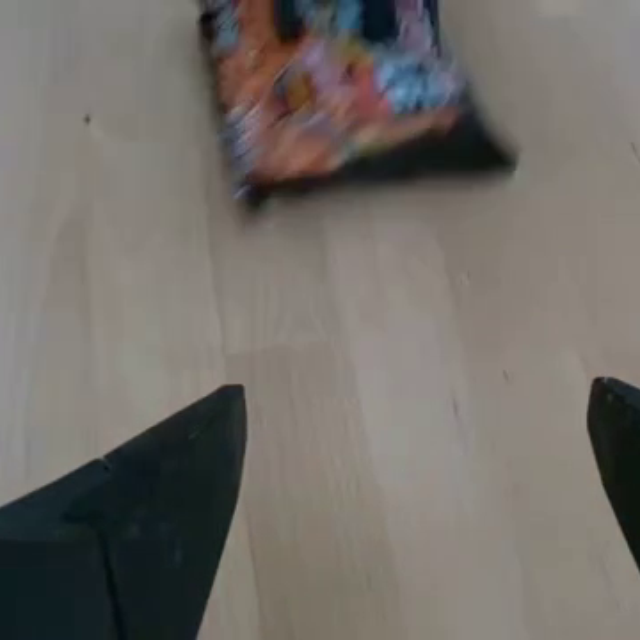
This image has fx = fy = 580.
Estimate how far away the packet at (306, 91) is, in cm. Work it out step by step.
Actual size ≈ 10.8 cm
Edges: (218, 105), (457, 69)
Size in the image = √((457 − 218)² + (105 − 69)²) = 242 px
Depth = focal length × actual size / size in the image = 580 × 10.8 / 242 = 25.9 cm
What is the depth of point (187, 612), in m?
0.08
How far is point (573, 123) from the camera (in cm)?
27.8
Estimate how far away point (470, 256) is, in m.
0.24
